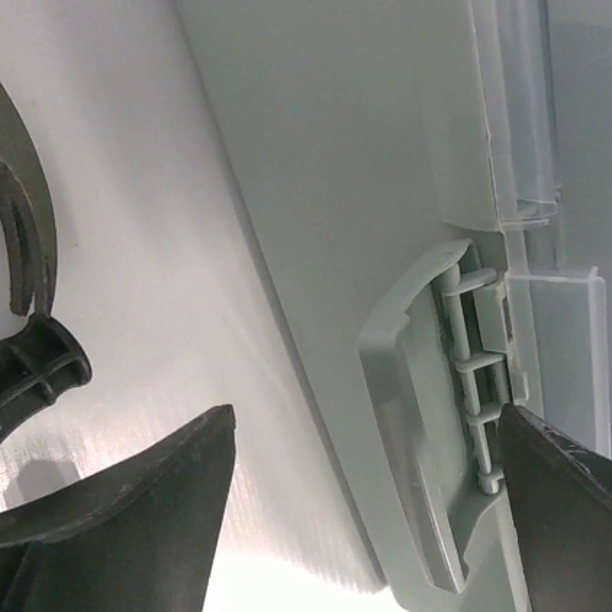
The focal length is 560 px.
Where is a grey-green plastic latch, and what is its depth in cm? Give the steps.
Location: (437, 387)
Endpoints: (422, 256), (457, 592)
Span in the image = √((457 - 422)² + (592 - 256)²) = 338 px
Actual span ≈ 9.4 cm
Distance = focal length · actual span / span in the image = 560 · 9.4 / 338 = 15.6 cm
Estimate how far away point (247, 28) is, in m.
0.16
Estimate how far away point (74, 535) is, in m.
0.07
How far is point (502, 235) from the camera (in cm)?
14.7
